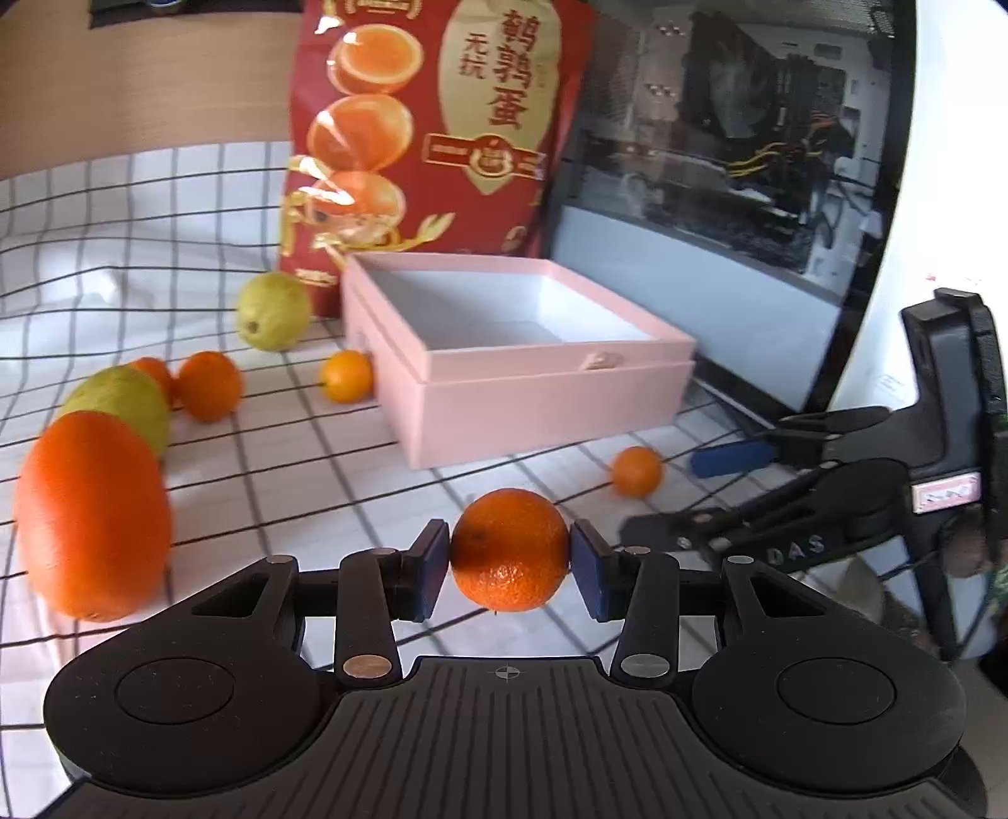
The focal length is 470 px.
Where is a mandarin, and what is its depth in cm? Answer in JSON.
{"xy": [509, 541], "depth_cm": 12.7}
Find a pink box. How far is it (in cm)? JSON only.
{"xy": [495, 356], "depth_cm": 23.4}
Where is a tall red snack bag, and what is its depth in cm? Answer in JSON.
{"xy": [432, 112], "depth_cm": 33.5}
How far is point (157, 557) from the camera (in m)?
0.132
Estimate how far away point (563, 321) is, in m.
0.440
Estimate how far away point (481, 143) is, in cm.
36.4
